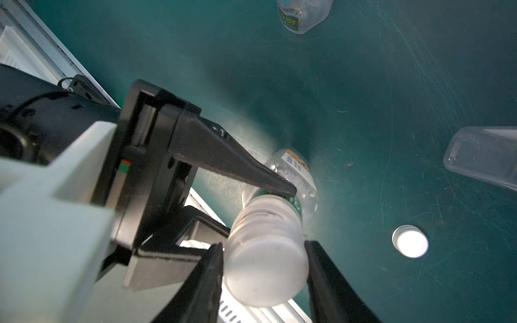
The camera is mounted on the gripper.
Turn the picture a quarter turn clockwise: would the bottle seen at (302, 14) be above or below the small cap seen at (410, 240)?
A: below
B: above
B

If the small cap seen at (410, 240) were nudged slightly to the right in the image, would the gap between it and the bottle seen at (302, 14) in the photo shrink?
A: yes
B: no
B

